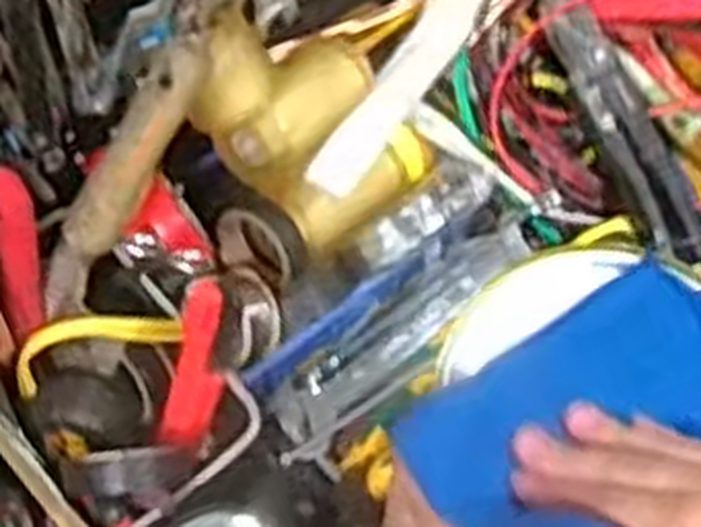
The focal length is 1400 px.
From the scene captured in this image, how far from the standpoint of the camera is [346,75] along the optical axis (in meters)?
0.80

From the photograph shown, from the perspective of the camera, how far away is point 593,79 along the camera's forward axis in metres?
0.84

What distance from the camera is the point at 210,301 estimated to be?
686 mm

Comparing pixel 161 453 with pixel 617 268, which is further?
pixel 161 453

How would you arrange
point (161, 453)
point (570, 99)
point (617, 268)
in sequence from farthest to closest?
1. point (570, 99)
2. point (161, 453)
3. point (617, 268)

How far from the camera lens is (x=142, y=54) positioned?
0.69 metres

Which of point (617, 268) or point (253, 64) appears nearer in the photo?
point (617, 268)

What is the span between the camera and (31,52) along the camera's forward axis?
62.2cm

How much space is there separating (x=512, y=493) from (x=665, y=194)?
0.29m

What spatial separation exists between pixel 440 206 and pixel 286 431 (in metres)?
0.15

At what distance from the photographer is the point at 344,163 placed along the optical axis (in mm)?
763

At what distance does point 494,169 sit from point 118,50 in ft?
0.82

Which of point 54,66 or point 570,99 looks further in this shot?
point 570,99

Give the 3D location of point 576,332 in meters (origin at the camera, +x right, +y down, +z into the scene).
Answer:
(0.098, 0.030, 0.601)

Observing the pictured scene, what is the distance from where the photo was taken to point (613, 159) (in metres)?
0.82

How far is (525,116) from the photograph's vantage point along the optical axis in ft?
2.78

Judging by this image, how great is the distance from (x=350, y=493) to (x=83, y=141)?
24.1 cm

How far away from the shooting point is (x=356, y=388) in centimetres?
81.1

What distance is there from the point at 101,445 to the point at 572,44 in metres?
0.37

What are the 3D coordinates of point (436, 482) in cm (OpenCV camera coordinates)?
(3.6, 9.2, 58.2)

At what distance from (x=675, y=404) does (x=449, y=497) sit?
0.10 m

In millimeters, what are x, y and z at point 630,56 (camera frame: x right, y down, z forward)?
(175, -128, 887)

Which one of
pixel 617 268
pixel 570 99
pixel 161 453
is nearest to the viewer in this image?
pixel 617 268
